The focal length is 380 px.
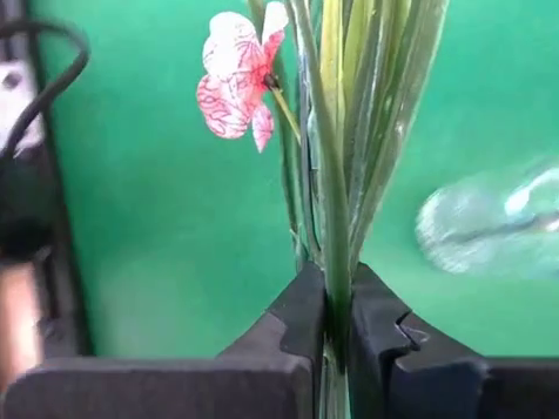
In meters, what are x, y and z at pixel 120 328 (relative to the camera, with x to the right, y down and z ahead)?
(-0.100, 0.074, 0.240)

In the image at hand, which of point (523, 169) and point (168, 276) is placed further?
point (523, 169)

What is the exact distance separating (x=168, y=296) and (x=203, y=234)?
0.149 feet

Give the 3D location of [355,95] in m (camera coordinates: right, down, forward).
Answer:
(0.019, -0.029, 0.096)

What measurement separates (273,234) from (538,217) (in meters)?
0.206

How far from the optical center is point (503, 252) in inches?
10.92

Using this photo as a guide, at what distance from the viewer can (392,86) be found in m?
0.095

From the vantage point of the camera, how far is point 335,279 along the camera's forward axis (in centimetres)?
9.1

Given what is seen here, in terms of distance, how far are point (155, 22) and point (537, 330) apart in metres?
0.354

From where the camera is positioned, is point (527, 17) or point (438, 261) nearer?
point (438, 261)

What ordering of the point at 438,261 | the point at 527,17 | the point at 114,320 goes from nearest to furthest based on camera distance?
1. the point at 114,320
2. the point at 438,261
3. the point at 527,17

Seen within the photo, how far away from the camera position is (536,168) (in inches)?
11.37

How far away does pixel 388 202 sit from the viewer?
271mm

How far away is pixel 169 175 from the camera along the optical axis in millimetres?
256

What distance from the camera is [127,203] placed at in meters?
0.250

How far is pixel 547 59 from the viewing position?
301mm

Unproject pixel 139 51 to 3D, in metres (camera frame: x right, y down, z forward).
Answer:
(-0.096, -0.109, 0.263)

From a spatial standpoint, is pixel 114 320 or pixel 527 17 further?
pixel 527 17

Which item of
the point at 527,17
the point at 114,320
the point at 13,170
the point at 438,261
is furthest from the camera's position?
the point at 527,17

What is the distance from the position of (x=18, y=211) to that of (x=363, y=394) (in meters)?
0.188

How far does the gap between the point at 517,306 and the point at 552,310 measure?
0.030 meters

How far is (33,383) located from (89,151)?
0.244 meters

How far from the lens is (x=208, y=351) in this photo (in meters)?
0.245
